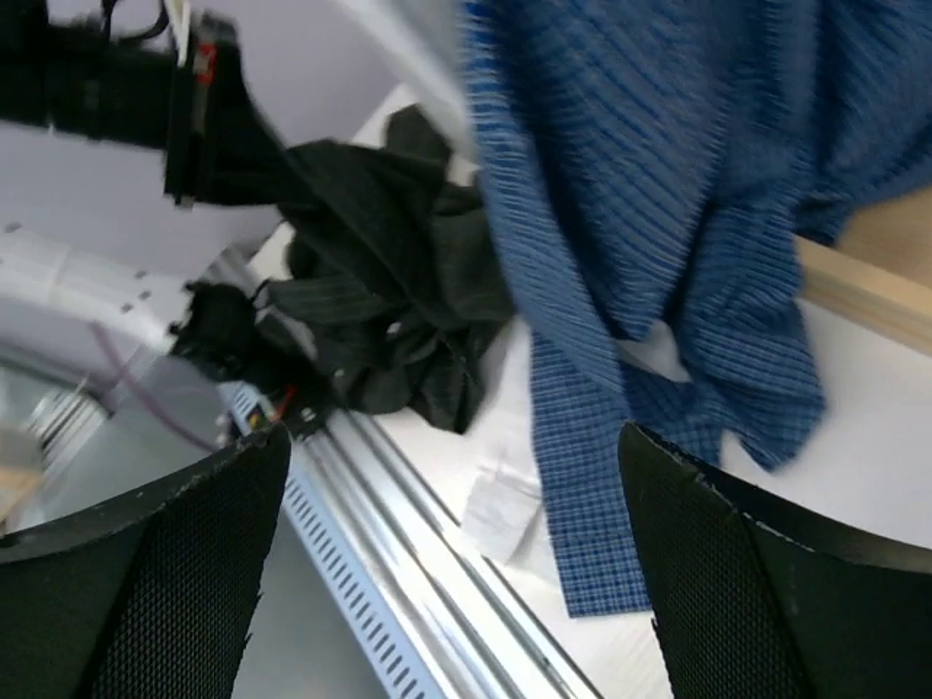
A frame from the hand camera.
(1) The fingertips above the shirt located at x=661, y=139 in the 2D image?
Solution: no
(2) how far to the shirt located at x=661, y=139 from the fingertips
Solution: 15.5 cm
